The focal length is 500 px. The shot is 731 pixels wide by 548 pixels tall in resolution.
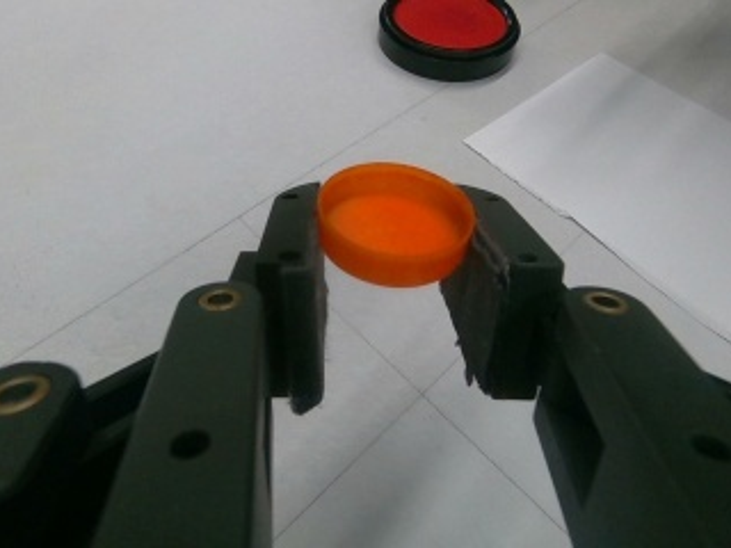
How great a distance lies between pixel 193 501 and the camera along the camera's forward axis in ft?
0.15

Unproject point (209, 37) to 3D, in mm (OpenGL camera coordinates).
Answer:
(-78, 118, -245)

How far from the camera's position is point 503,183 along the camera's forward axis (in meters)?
0.20

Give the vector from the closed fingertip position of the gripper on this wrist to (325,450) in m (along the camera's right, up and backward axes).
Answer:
(-0.013, -0.055, -0.032)

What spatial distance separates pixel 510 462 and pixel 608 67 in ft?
0.68

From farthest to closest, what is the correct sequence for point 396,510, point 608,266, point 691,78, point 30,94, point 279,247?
1. point 691,78
2. point 30,94
3. point 608,266
4. point 396,510
5. point 279,247

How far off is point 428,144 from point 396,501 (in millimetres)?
141

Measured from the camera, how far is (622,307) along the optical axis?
0.08 meters

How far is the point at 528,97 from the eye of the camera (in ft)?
0.77

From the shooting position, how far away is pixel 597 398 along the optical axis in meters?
0.07

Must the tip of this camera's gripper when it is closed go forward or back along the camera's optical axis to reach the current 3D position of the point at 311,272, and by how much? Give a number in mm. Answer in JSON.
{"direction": "back", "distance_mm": 26}

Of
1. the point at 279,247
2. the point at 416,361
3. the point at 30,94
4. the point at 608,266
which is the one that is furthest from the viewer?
the point at 30,94

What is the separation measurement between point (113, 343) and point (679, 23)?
324 mm

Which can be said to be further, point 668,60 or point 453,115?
point 668,60

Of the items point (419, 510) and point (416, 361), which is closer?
point (419, 510)

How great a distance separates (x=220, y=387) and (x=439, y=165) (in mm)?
163

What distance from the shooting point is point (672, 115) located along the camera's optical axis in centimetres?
23.2

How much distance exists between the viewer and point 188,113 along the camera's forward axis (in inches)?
8.39

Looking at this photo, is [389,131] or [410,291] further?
[389,131]

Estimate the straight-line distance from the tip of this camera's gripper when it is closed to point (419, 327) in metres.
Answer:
0.06

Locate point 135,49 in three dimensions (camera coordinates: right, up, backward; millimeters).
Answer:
(-111, 109, -235)

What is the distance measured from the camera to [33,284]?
0.16m

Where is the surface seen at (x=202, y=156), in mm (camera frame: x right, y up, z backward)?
(-66, 48, -200)

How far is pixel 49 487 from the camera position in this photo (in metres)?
0.05

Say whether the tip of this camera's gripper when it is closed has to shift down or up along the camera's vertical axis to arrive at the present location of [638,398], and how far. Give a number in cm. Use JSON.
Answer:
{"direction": "down", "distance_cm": 1.9}

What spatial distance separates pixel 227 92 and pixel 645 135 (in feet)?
0.62

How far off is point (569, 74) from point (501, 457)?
7.61 inches
